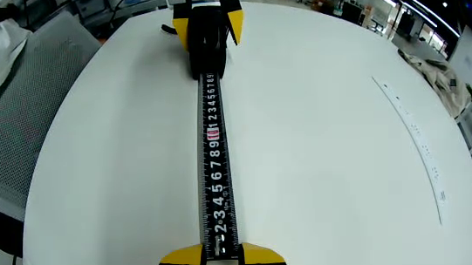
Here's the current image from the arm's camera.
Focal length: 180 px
(1) How much is the width of the tape measure at (219, 230), in cm? Round it. Answer in JSON.
Solution: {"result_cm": 2}
(2) Depth estimate for the tape measure at (219, 230), please. Report lengths in cm. Round it. Answer in JSON.
Solution: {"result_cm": 12}
